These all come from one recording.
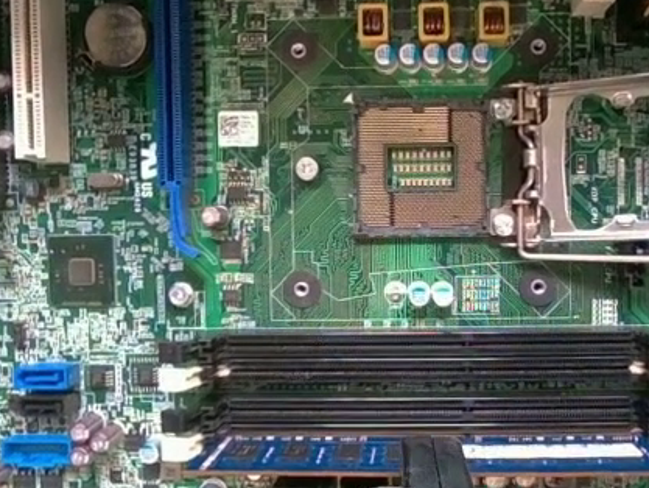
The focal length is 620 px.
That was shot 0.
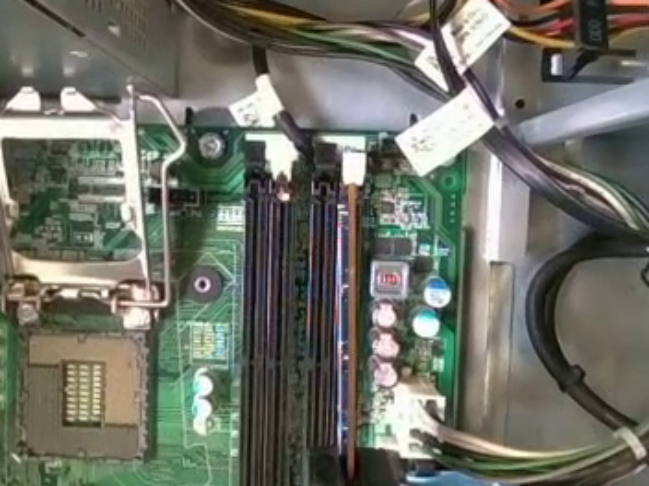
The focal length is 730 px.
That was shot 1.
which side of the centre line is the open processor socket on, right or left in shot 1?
left
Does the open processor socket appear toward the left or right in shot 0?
right
